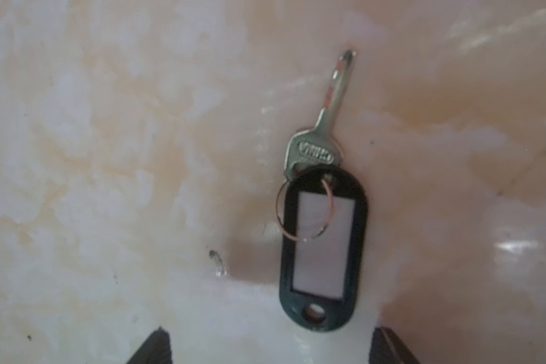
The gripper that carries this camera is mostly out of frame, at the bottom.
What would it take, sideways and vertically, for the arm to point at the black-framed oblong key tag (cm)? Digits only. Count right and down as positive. 1.6, -1.8
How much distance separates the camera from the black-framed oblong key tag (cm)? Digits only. 9.7
